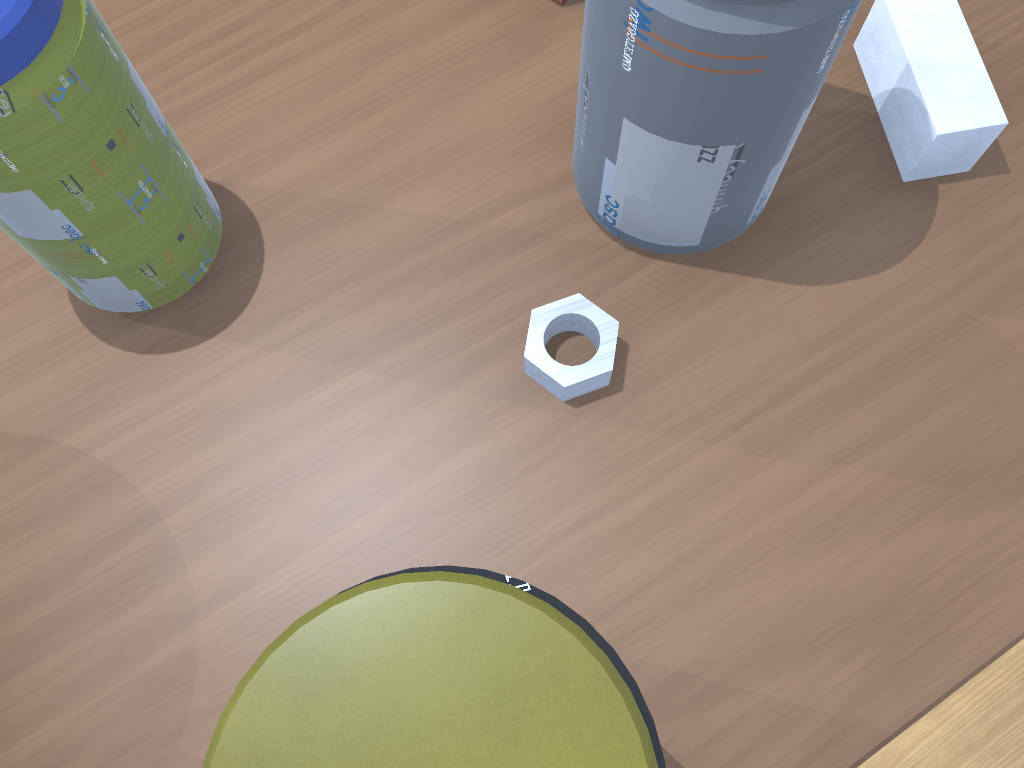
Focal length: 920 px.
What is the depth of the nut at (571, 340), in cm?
33.8
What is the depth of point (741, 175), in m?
0.303
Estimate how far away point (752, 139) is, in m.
0.283
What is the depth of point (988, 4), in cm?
39.5
